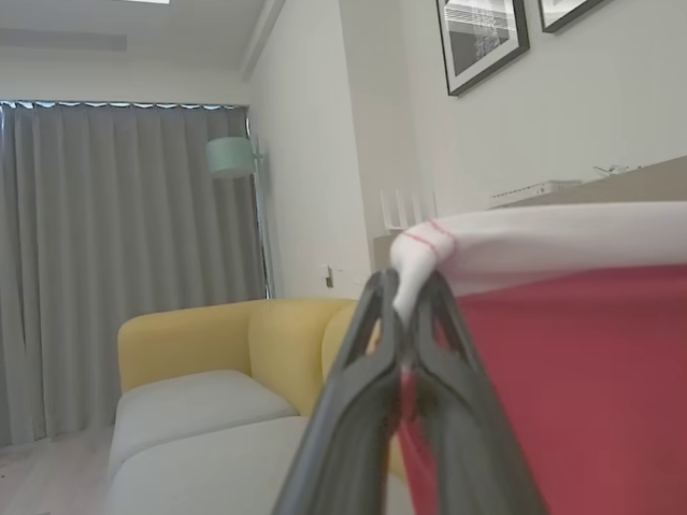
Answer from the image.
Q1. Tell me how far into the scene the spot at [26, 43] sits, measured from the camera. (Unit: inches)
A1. The camera is 130.4 in from the spot at [26, 43].

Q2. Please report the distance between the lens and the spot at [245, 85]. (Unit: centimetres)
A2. Maybe 393.8 cm.

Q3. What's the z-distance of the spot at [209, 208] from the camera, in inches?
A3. Approximately 149.4 in.

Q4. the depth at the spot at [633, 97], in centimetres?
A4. About 114.1 cm from the camera.

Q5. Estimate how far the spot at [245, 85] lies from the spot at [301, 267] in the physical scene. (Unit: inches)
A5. My estimate is 68.7 in.

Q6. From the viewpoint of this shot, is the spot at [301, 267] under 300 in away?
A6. yes

